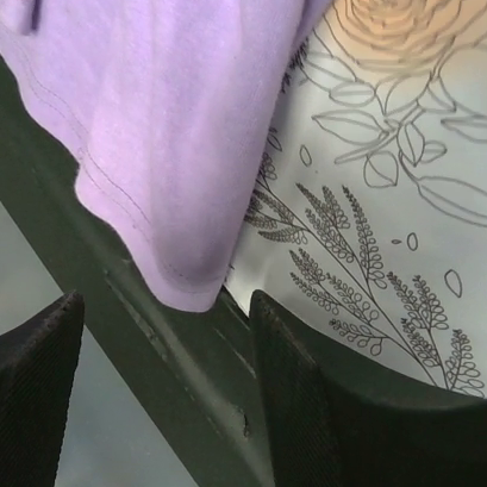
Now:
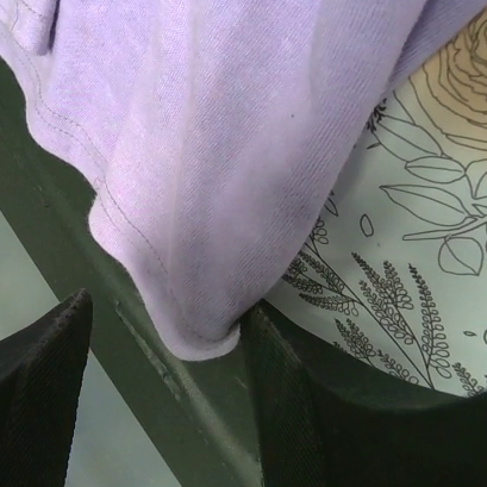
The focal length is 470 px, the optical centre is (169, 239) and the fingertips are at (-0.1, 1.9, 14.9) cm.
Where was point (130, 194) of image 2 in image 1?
[111, 157]
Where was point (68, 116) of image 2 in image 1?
[56, 92]
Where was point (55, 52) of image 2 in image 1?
[43, 32]
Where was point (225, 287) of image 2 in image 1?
[198, 224]
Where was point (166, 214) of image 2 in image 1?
[144, 169]
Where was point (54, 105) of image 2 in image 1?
[45, 81]
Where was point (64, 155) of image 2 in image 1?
[54, 130]
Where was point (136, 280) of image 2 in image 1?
[123, 236]
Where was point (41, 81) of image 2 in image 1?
[30, 60]
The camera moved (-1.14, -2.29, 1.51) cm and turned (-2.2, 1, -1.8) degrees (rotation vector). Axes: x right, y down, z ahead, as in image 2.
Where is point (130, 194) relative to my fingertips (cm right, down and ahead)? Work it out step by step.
Match in image 1: (111, 157)
Lens distortion: small
With the camera's turn undone = (111, 157) rotated by (2.2, -1, 1.8) degrees = (105, 136)
Disparity in y = 136 − 194 = -58 px
Pixels from centre = 136 − 239 = -103 px
Depth = (focal length × move down − pixels from centre × move ahead) ÷ disparity = (470 × (-2.29) − (-103) × 1.51) ÷ (-58) = (-1076.3 − (-155.53)) ÷ (-58) = -920.77 ÷ (-58) = 15.9 cm
Right of the camera = (x − centre x) × depth ÷ focal length = (130 − 169) × 15.9 ÷ 470 = -1.3 cm
Down from the camera = (y − centre y) × depth ÷ focal length = (194 − 239) × 15.9 ÷ 470 = -1.5 cm
Offset = (right, down, depth) − fingertips = (-1.3, -1.5, 15.9) − (-0.1, 1.9, 14.9) = (-1.2, -3.4, 1.0) cm
If I closed now, would that point be between the fingertips? no
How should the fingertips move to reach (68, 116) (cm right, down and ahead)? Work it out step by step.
Match in image 1: (56, 92)
Lens distortion: small
With the camera's turn undone = (56, 92) rotated by (2.2, -1, 1.8) degrees = (51, 68)
Disparity in y = 68 − 116 = -48 px
Pixels from centre = 68 − 239 = -171 px
Depth = (focal length × move down − pixels from centre × move ahead) ÷ disparity = (470 × (-2.29) − (-171) × 1.51) ÷ (-48) = (-1076.3 − (-258.21)) ÷ (-48) = -818.09 ÷ (-48) = 17.0 cm
Right of the camera = (x − centre x) × depth ÷ focal length = (68 − 169) × 17.0 ÷ 470 = -3.7 cm
Down from the camera = (y − centre y) × depth ÷ focal length = (116 − 239) × 17.0 ÷ 470 = -4.4 cm
Offset = (right, down, depth) − fingertips = (-3.7, -4.4, 17.0) − (-0.1, 1.9, 14.9) = (-3.6, -6.3, 2.1) cm
If I closed now, would that point be between the fingertips? no
